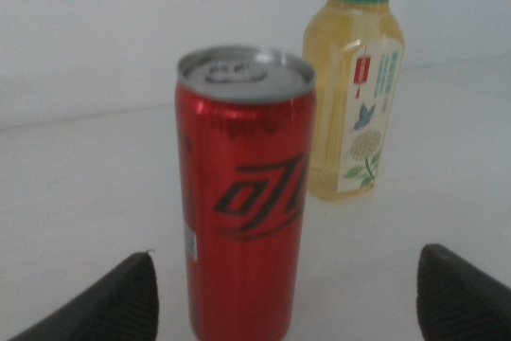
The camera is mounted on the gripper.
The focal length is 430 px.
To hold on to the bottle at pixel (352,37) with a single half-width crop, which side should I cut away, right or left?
left

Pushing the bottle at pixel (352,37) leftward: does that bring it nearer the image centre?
yes

